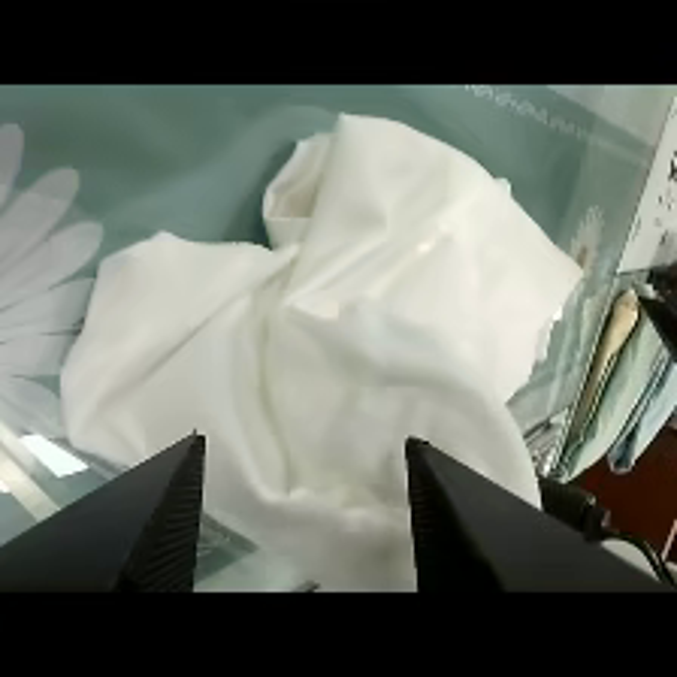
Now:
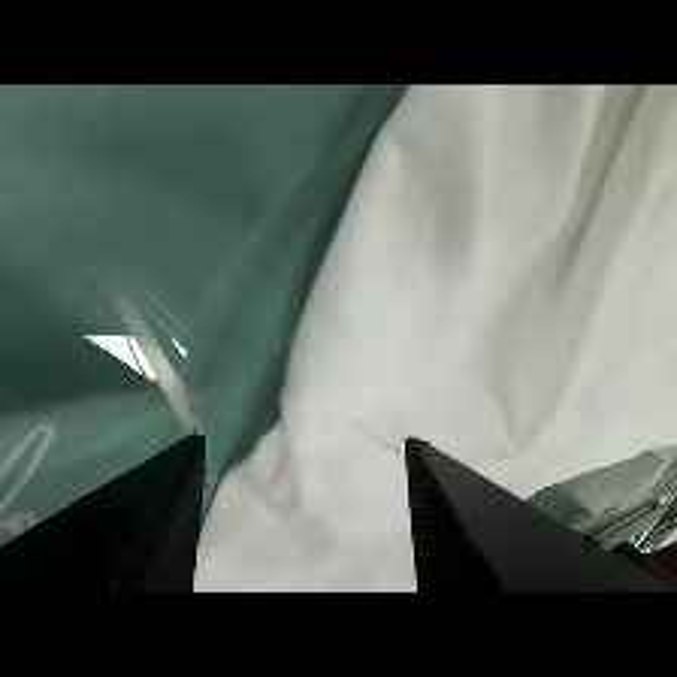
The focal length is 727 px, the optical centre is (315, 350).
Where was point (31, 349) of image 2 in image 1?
out of view
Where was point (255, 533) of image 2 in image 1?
out of view
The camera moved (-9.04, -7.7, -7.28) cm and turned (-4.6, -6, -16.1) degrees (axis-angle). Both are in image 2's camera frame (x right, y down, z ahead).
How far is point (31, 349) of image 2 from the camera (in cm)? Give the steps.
Match in image 1: out of view, so can't triangulate
Depth by eye ~ 14.7 cm
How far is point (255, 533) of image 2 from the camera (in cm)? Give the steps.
Match in image 1: out of view, so can't triangulate
Depth by eye ~ 25.0 cm
